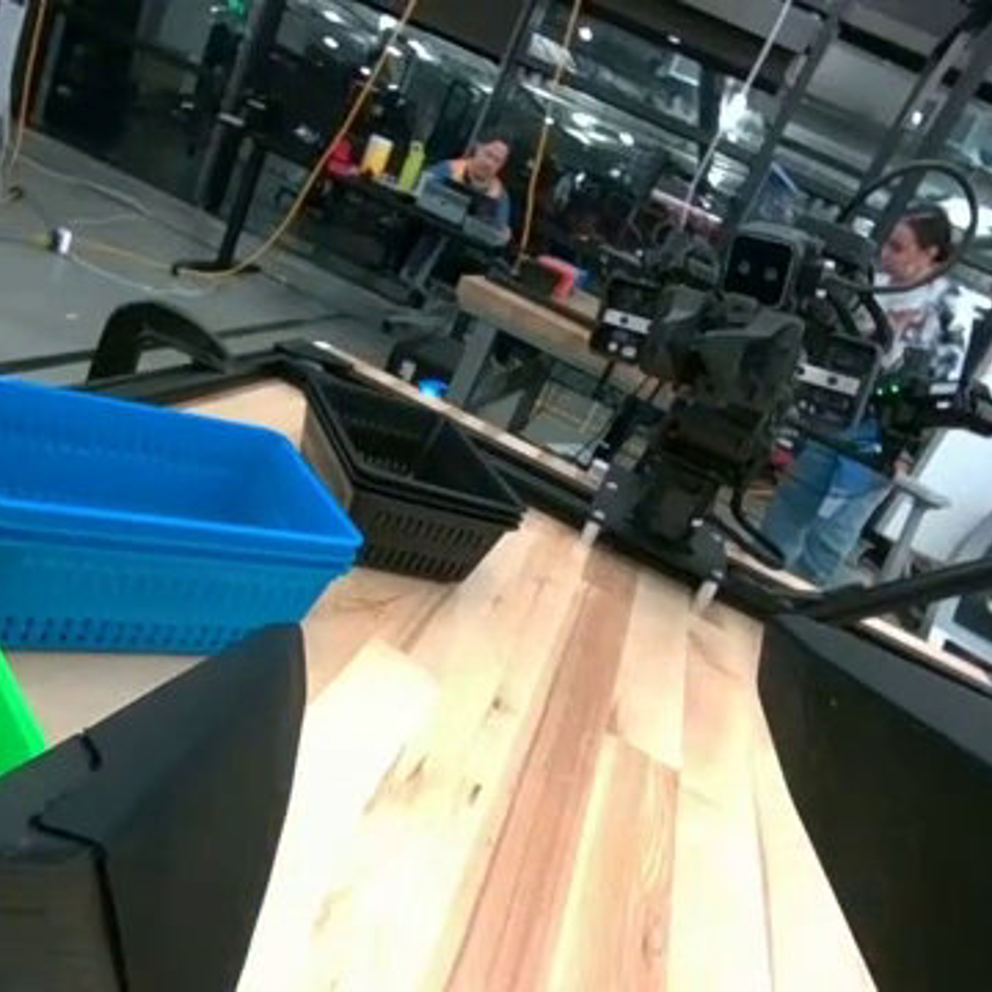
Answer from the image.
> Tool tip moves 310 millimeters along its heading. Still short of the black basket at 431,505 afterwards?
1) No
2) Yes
2)
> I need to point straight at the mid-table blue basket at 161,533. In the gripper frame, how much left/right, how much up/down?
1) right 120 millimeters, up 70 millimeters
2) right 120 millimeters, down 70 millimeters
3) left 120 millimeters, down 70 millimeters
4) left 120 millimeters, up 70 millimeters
3)
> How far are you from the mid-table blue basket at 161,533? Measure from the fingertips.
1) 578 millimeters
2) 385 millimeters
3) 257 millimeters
3)
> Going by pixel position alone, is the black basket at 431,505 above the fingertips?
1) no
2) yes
2)
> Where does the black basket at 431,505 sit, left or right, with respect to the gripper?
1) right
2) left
2)
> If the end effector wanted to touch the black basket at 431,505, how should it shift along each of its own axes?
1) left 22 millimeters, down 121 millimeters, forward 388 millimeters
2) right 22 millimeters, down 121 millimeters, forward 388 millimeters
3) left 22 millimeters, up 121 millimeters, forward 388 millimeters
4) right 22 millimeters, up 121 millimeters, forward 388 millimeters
1)
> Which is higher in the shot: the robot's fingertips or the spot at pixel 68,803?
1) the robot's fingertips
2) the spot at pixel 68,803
1)
